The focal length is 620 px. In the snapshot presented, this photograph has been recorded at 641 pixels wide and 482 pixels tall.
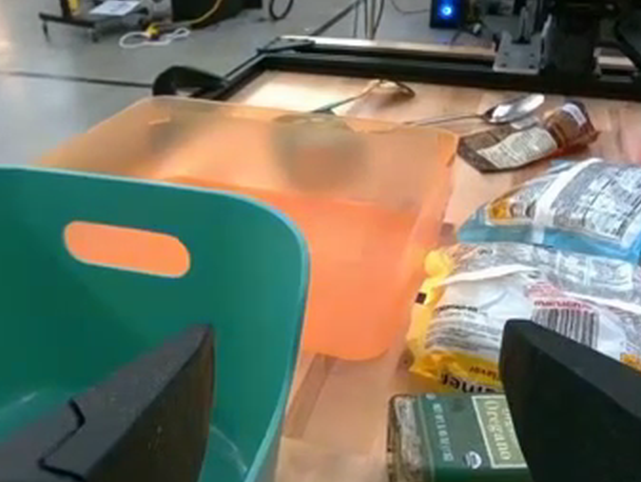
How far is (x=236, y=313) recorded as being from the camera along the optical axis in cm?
25.3

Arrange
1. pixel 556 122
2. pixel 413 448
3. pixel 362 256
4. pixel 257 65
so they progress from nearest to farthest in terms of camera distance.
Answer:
pixel 413 448, pixel 362 256, pixel 556 122, pixel 257 65

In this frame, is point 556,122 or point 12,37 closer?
point 556,122

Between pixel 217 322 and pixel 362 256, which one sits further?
pixel 362 256

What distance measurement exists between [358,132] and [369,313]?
0.16 meters

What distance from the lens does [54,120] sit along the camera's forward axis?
10.348ft

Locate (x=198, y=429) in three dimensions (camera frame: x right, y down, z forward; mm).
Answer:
(-18, 28, 93)

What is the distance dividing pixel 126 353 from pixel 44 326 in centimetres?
4.0

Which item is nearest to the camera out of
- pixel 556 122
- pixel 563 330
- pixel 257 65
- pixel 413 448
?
pixel 413 448

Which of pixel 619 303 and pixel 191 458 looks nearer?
pixel 191 458

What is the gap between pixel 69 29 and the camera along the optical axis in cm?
468.0

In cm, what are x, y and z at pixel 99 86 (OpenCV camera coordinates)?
(-130.2, -90.7, 358.4)

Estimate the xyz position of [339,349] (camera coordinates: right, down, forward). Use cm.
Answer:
(1.0, 5.9, 33.7)

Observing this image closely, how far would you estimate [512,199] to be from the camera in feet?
1.35

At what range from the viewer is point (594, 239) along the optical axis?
1.197ft

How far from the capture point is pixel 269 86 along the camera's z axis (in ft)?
2.43

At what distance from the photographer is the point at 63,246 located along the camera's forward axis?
0.884ft

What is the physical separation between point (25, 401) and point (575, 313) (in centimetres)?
26.8

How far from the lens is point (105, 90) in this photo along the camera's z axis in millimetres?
3523

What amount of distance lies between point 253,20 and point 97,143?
15.725 ft

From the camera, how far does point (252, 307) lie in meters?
0.24

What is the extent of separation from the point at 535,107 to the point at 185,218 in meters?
0.48

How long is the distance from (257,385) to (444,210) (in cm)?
23.7
